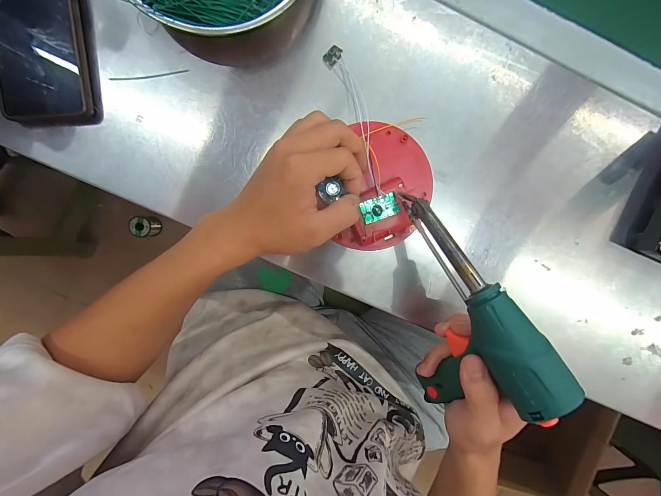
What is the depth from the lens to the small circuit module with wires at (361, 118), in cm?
27.6
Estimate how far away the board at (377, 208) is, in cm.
27.3
